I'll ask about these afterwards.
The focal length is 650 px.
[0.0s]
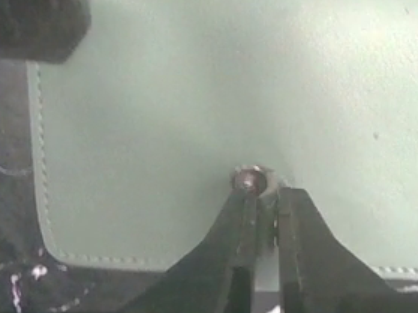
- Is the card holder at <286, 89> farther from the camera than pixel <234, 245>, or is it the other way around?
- The card holder at <286, 89> is deeper.
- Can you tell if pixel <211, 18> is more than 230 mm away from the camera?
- no
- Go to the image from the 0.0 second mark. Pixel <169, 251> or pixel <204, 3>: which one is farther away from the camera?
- That would be pixel <169, 251>.
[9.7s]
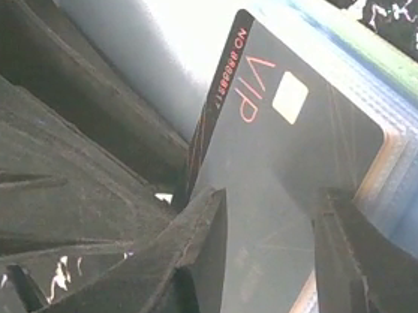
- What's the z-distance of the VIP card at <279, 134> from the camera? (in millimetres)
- Approximately 164 mm.
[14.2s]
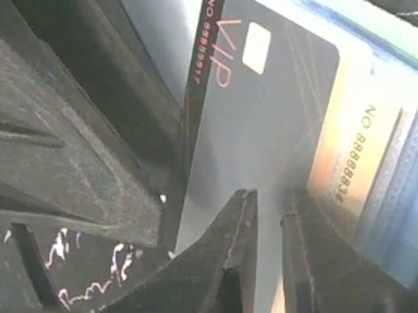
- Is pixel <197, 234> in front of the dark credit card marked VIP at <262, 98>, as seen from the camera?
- yes
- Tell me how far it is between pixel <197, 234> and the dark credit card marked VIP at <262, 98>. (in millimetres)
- Roughly 60 mm in a straight line.
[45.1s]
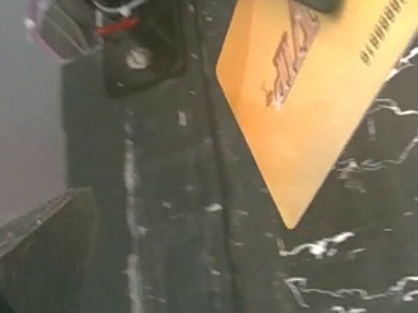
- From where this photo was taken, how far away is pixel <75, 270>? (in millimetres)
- Pixel <75, 270> sits about 140 mm away.
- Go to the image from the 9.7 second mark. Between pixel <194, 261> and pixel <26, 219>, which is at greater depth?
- Pixel <26, 219> is further.
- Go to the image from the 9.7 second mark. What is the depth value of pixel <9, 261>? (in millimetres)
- 185 mm.
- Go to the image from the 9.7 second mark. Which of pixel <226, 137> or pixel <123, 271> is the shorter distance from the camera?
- Pixel <123, 271>, it seems.
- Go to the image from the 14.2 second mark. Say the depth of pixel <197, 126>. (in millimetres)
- Roughly 186 mm.
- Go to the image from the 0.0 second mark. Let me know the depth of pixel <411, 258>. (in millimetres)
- Pixel <411, 258> sits about 162 mm away.
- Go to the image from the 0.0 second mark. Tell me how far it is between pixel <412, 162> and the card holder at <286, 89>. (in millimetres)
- Approximately 35 mm.
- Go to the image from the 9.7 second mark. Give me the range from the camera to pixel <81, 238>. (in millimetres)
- Roughly 187 mm from the viewpoint.
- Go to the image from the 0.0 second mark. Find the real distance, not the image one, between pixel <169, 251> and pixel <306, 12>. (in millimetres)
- My estimate is 70 mm.
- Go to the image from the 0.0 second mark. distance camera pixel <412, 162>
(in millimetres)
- That's 152 mm.
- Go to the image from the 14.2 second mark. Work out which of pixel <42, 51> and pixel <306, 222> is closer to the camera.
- It looks like pixel <306, 222> is nearer.
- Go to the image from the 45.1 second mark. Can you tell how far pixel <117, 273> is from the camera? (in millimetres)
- Approximately 445 mm.
